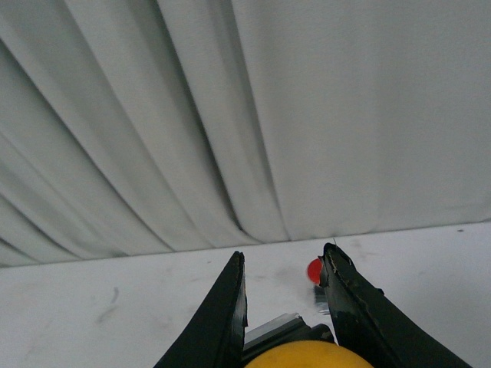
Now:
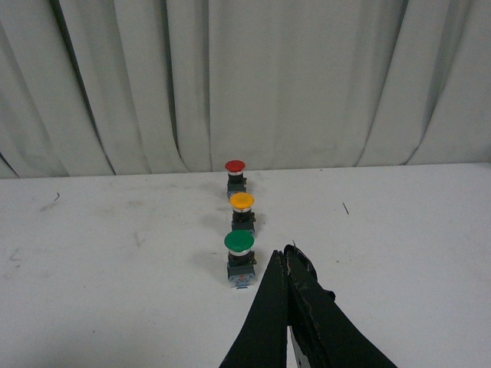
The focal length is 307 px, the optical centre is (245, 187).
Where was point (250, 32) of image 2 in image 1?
[320, 62]
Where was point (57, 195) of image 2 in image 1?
[116, 292]
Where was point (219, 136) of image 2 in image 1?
[292, 207]
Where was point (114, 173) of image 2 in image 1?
[173, 250]
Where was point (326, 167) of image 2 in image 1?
[471, 223]
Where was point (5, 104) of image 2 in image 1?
[40, 201]
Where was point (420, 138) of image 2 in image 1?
out of view
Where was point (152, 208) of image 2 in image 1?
hidden
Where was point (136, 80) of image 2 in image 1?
[163, 162]
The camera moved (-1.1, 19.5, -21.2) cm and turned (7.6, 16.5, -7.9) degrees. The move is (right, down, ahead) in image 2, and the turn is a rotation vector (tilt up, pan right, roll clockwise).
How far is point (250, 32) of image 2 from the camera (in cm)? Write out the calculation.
Same point in image 1: (320, 62)
Lens distortion: small
Corrected for the turn = (320, 62) rotated by (-7.6, -16.5, 7.9) degrees = (242, 115)
Shift in y = 115 - 32 = 83 px
Pixels from centre = 115 - 187 = -72 px
Depth = (focal length * move down - pixels from centre * move ahead) / shift = (307 * 19.5 - (-72) * (-21.2)) / 83 = (5986.5 - 1526.4) / 83 = 4460.1 / 83 = 53.7 cm
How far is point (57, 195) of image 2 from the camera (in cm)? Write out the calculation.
Same point in image 1: (116, 292)
Lens distortion: small
Corrected for the turn = (116, 292) rotated by (-7.6, -16.5, 7.9) degrees = (-41, 336)
Shift in y = 336 - 195 = 141 px
Pixels from centre = 336 - 187 = 149 px
Depth = (focal length * move down - pixels from centre * move ahead) / shift = (307 * 19.5 - 149 * (-21.2)) / 141 = (5986.5 - (-3158.8)) / 141 = 9145.3 / 141 = 64.9 cm
